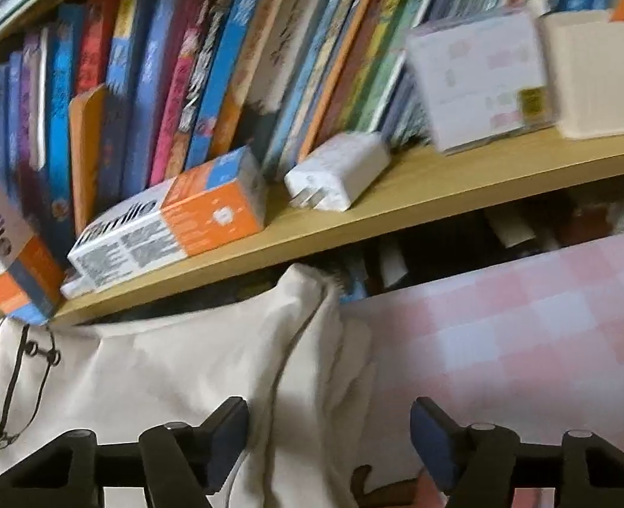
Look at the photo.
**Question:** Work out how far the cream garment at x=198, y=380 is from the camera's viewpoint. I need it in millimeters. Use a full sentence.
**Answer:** The cream garment at x=198, y=380 lies at roughly 203 mm from the camera.

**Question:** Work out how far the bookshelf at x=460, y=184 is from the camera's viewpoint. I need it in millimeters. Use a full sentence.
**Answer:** The bookshelf at x=460, y=184 lies at roughly 239 mm from the camera.

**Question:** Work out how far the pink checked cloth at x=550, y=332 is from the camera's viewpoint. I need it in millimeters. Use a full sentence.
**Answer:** The pink checked cloth at x=550, y=332 lies at roughly 185 mm from the camera.

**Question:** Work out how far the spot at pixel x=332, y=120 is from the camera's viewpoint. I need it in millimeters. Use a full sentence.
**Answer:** The spot at pixel x=332, y=120 lies at roughly 281 mm from the camera.

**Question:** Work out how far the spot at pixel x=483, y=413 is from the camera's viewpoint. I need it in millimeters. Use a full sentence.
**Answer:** The spot at pixel x=483, y=413 lies at roughly 167 mm from the camera.

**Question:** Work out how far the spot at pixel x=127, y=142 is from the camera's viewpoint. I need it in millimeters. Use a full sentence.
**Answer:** The spot at pixel x=127, y=142 lies at roughly 302 mm from the camera.

